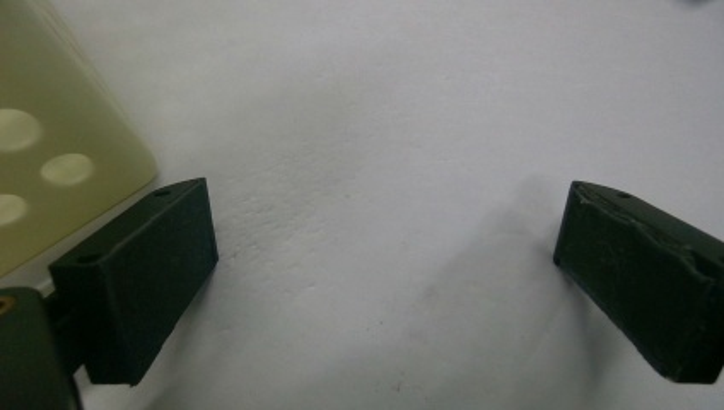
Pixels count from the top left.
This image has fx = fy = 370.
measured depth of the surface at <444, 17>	13.7cm
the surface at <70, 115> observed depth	7.4cm
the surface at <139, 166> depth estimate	9.7cm
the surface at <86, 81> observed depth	7.5cm
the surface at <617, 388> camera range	8.7cm
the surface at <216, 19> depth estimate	13.3cm
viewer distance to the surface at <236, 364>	8.8cm
